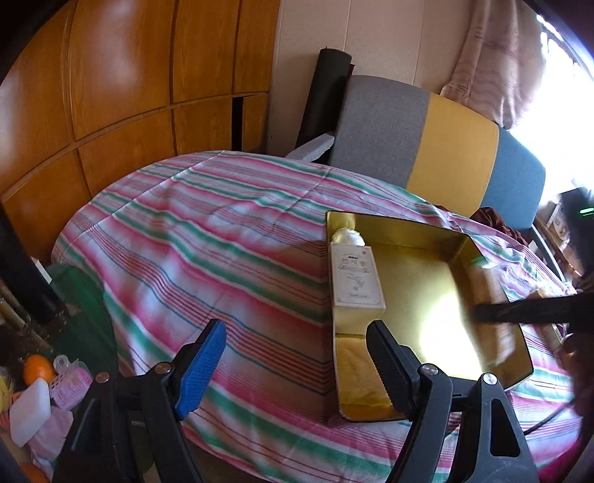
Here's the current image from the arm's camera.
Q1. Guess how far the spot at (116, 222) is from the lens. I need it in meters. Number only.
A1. 0.345

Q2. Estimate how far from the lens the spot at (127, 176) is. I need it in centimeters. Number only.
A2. 50.0

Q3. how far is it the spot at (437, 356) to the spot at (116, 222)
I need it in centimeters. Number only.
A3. 57.2

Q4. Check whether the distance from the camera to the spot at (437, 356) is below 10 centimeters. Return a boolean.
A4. false

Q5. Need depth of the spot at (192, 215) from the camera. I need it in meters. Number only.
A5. 0.373

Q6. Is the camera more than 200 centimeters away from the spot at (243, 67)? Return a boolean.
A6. false

